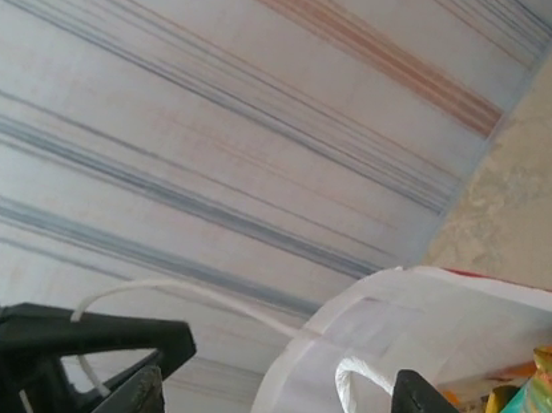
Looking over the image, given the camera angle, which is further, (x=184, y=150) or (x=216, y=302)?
(x=216, y=302)

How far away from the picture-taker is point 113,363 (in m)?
0.587

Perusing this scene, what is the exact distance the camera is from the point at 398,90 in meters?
0.562

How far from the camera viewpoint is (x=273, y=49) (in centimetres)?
50.6

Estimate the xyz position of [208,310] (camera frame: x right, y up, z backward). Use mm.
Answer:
(-78, -120, -602)

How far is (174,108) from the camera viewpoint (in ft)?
1.644

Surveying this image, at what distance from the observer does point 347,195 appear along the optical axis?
1.953 feet

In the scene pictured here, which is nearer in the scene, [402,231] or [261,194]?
[261,194]

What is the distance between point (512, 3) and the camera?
560 mm

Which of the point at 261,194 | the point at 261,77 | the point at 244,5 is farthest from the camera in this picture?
the point at 261,194

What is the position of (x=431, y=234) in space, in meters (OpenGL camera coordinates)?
(0.193, -0.035, -0.650)

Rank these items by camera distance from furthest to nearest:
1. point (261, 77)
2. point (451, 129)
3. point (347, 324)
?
point (451, 129) → point (261, 77) → point (347, 324)

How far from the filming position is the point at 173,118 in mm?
505

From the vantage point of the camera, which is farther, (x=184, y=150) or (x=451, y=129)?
(x=451, y=129)

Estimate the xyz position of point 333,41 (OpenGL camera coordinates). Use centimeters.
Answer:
(5.6, 16.2, -52.0)

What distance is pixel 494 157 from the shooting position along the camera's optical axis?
53.3 cm

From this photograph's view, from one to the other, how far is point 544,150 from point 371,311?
0.326m

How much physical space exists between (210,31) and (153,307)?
11.80 inches

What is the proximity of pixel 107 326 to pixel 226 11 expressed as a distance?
1.133 feet

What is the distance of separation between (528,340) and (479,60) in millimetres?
391

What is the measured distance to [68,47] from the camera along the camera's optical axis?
454 mm

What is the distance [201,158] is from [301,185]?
11.4cm

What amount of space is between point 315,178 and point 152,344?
0.373m
